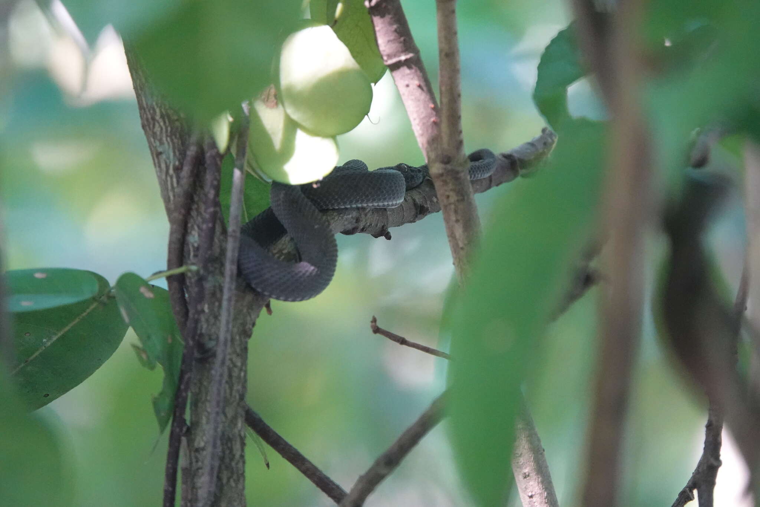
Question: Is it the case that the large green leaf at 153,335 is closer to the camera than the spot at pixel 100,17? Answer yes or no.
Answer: no

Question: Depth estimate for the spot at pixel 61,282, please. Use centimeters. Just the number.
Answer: 54.1

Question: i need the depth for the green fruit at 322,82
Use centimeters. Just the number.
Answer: 52.0

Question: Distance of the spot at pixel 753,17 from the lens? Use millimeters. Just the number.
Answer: 304

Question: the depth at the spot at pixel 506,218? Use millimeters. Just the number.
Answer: 323

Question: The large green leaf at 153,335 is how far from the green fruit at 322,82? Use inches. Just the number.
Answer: 7.6

